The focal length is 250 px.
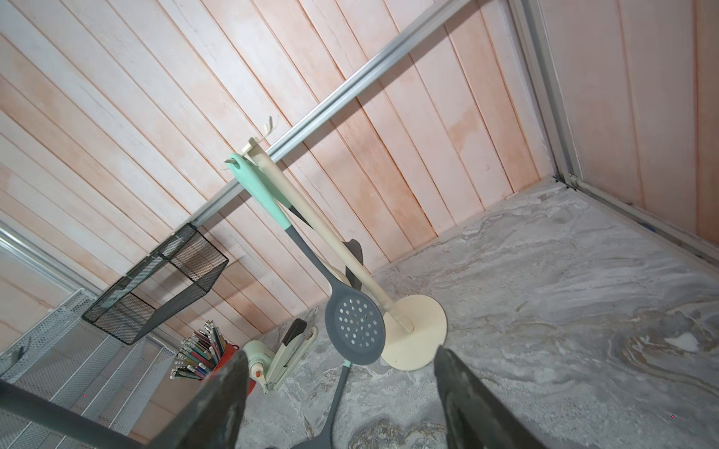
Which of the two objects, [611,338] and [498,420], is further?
[611,338]

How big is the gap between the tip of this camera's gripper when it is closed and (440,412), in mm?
358

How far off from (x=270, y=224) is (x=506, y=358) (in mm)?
543

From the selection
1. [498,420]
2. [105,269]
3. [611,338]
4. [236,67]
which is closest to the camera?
[498,420]

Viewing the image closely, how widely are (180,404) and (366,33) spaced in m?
1.058

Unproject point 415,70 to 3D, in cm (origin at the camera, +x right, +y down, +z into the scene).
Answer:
(13.2, -26.2, 46.7)

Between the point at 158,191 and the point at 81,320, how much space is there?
1.367ft

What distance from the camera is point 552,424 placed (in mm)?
281

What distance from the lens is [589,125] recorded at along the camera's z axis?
1.369 ft

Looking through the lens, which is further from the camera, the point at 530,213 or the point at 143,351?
the point at 143,351

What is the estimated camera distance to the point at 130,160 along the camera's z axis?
58.1 cm

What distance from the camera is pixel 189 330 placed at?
33.75 inches

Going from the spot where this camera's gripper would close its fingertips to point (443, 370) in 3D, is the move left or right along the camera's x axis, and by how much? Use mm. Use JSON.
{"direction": "right", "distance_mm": 34}

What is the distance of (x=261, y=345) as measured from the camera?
628 millimetres

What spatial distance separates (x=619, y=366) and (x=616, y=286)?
0.101 meters

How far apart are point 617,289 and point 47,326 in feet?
3.743

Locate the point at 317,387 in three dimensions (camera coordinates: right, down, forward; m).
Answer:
(-0.058, 0.328, 0.530)

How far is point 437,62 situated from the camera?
0.458 m

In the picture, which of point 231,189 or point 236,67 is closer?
point 236,67

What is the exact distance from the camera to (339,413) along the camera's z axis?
0.458 metres

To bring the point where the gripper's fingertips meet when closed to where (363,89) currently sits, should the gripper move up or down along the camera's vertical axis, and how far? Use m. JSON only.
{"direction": "up", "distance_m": 0.274}

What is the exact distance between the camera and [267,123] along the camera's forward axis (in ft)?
1.745

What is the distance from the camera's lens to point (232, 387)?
0.080 metres

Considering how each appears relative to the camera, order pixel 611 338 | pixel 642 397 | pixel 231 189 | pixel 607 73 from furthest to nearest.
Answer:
pixel 231 189, pixel 607 73, pixel 611 338, pixel 642 397

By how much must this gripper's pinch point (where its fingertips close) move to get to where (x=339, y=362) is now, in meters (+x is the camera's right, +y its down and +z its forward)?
(-0.013, 0.232, 0.445)

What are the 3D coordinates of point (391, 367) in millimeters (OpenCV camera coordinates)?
(85, 247, 453)

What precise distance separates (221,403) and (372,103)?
0.514m
